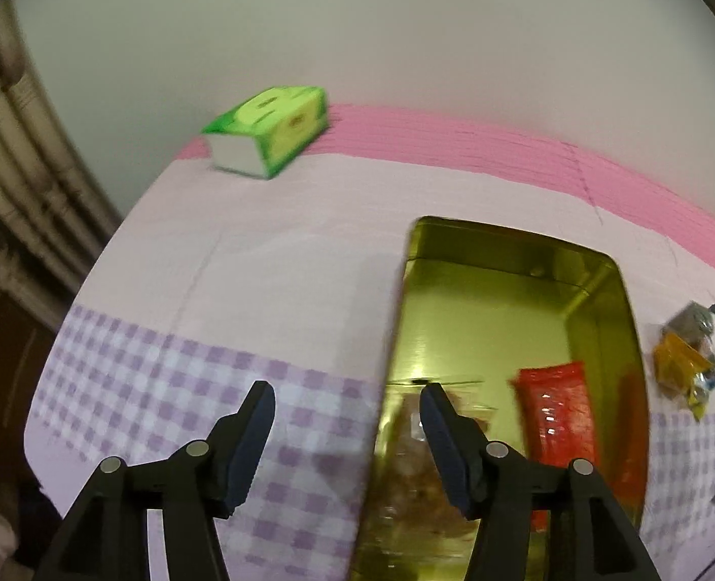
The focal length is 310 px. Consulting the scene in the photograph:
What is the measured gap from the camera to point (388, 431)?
5.62 inches

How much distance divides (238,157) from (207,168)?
69 millimetres

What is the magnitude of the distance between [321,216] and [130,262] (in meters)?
0.207

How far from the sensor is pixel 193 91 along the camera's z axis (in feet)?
1.336

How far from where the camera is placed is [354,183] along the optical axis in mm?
301

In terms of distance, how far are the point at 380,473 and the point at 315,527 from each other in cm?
6.4

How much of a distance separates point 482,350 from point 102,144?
34.52 inches

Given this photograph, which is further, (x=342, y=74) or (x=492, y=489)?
(x=342, y=74)

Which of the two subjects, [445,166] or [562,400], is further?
[445,166]

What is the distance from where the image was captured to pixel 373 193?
29.2 centimetres

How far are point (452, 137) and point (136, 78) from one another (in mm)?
568

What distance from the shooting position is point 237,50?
1.126 ft

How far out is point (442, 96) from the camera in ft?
1.191

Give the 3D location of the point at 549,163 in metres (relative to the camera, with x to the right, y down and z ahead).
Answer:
(0.248, -0.166, 0.324)

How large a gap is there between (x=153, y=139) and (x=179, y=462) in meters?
0.691

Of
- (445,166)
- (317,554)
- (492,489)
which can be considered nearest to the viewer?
(492,489)

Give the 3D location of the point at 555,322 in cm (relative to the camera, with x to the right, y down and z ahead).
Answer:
(15.5, 2.3, 20.9)

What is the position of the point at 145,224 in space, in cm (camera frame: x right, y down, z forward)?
(-24.4, -8.1, 29.5)

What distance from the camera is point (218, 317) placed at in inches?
8.75

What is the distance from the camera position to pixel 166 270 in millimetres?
253

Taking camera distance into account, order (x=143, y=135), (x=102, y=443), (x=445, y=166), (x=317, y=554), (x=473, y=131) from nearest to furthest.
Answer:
(x=317, y=554)
(x=102, y=443)
(x=445, y=166)
(x=473, y=131)
(x=143, y=135)

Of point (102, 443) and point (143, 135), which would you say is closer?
point (102, 443)

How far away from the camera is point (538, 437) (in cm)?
15.9
